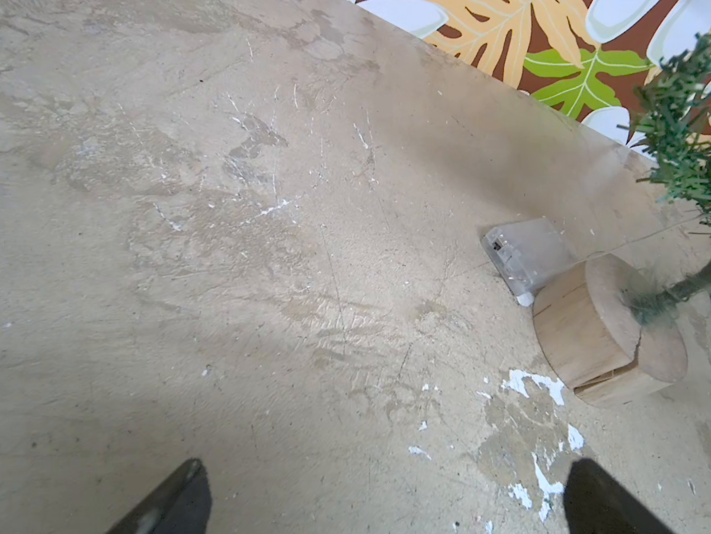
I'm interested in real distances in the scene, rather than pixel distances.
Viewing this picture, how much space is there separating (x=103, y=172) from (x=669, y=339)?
0.357 metres

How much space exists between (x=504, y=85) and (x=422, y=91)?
17.4 centimetres

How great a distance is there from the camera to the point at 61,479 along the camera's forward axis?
14.6 centimetres

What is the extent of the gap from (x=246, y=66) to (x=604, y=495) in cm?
31.8

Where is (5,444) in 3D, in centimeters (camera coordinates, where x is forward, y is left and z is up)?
(14.5, 11.6, -5.5)

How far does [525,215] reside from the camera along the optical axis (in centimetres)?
36.0

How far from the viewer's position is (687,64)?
13.8cm

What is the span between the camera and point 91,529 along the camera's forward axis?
0.467 ft

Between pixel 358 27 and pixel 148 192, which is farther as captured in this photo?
pixel 358 27

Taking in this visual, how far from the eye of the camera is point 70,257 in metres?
0.184

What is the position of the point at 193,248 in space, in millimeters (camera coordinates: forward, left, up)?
(209, 80, 9)

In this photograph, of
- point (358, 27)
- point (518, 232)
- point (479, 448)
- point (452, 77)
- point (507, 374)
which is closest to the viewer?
point (479, 448)

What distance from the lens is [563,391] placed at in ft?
0.865

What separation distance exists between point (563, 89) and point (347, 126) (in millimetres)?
402

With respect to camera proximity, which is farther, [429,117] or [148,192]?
[429,117]

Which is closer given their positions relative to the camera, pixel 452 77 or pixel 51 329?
pixel 51 329

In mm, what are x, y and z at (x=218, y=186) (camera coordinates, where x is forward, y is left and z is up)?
(235, 77, 43)

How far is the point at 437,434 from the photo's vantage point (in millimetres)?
210

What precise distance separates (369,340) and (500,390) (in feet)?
0.299

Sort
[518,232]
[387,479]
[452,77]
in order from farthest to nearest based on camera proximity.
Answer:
[452,77] > [518,232] > [387,479]

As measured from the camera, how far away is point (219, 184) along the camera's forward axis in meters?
0.236

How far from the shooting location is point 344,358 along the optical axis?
211 mm

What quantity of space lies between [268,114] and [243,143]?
3.7cm
